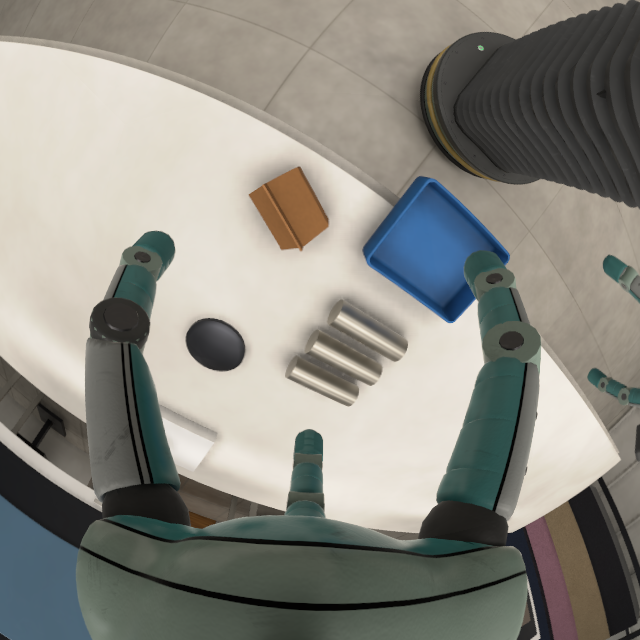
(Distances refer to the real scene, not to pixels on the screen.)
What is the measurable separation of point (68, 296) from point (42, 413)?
2966mm

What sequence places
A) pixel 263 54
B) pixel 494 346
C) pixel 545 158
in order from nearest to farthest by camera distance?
pixel 494 346 → pixel 545 158 → pixel 263 54

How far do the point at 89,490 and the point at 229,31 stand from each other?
4.758 ft

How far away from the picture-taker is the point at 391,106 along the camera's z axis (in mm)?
834

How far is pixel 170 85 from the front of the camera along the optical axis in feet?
0.813

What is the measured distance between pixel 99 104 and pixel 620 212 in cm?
213.9

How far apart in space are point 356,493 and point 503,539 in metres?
0.848

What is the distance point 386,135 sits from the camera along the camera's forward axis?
35.30 inches

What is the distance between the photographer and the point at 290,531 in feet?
0.084

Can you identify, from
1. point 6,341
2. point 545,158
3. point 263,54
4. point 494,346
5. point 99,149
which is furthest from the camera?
point 263,54

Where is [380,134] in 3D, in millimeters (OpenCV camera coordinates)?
(222, -681, 896)

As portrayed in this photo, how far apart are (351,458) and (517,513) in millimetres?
1271

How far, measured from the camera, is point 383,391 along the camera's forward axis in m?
0.505

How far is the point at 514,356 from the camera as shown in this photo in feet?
0.205

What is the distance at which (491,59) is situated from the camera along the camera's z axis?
0.502m

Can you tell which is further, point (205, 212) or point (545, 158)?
point (545, 158)

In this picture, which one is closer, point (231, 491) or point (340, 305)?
point (340, 305)

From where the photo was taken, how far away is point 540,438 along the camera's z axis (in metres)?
0.629

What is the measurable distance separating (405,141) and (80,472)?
4.013 metres

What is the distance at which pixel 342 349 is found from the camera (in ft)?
1.379

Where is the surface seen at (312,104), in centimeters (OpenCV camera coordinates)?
(-2.7, -77.7, 84.2)

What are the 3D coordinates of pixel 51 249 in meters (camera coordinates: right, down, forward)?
(-0.495, -0.130, 0.359)
